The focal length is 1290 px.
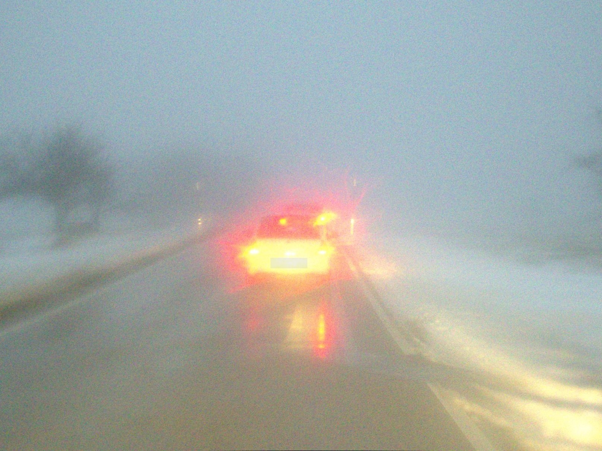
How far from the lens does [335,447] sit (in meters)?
8.11

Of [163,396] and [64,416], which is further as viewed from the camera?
[163,396]

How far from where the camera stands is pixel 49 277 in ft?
79.7

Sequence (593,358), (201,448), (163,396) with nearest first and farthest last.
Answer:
(201,448)
(163,396)
(593,358)

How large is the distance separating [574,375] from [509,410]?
1445 millimetres

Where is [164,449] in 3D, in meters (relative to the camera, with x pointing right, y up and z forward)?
(-0.85, -1.40, 8.10)

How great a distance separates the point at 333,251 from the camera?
23815mm

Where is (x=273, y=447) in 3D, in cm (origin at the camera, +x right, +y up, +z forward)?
(-17, -138, 805)

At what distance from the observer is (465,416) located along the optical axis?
368 inches

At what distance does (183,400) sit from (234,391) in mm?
707

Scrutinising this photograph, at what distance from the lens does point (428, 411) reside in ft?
31.2

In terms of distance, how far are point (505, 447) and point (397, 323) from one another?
869 centimetres

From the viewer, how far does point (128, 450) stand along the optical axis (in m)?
7.99

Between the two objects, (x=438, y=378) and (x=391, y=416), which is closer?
(x=391, y=416)

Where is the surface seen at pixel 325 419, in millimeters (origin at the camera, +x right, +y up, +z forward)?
(170, -1364, 9104)

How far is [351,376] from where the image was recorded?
1159cm

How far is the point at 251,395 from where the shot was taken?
33.9 feet

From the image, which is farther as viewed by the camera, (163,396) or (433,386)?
(433,386)

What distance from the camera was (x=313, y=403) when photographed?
32.7 ft

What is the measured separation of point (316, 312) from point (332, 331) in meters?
0.45

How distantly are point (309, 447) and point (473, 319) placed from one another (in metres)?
8.66

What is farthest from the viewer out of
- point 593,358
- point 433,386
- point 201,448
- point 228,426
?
point 593,358

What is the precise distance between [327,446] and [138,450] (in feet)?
3.89
